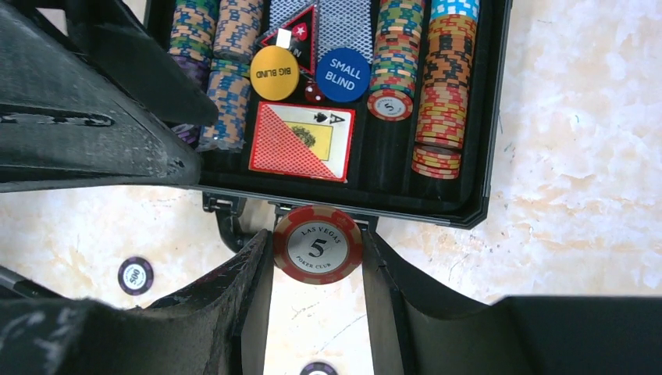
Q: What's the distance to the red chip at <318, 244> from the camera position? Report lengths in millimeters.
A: From the viewpoint of this photo, the red chip at <318, 244> is 145 millimeters away.
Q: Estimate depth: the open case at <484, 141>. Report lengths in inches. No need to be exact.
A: Seen from the camera, the open case at <484, 141> lies at a depth of 11 inches.
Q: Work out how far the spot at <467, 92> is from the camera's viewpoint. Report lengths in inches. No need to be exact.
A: In camera coordinates, the spot at <467, 92> has a depth of 11 inches.
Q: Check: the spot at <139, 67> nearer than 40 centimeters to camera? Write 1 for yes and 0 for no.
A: 1
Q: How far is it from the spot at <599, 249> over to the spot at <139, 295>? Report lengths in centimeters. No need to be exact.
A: The direct distance between the spot at <599, 249> and the spot at <139, 295> works out to 45 centimeters.
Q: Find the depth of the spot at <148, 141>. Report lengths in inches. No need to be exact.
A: The z-distance from the camera to the spot at <148, 141> is 5 inches.
